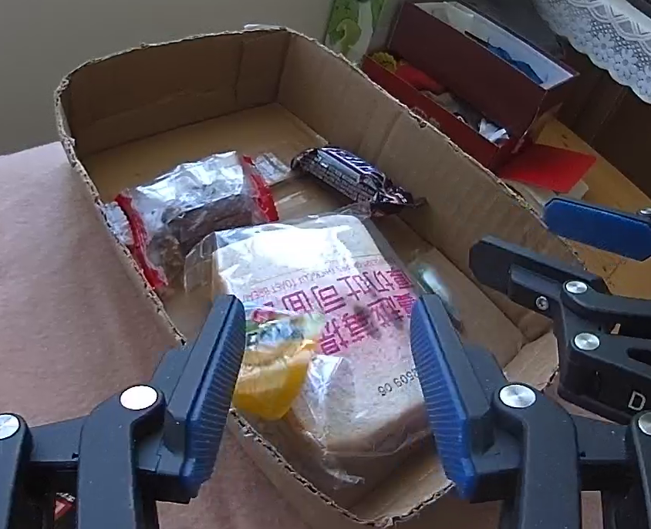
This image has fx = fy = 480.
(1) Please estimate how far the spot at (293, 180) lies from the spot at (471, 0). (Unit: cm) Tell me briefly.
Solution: Around 82.7 cm.
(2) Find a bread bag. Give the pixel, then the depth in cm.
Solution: (321, 305), 18.5 cm
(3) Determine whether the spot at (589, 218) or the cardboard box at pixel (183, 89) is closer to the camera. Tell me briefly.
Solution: Closer: the spot at (589, 218)
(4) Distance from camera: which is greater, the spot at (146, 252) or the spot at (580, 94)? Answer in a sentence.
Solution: That would be the spot at (580, 94).
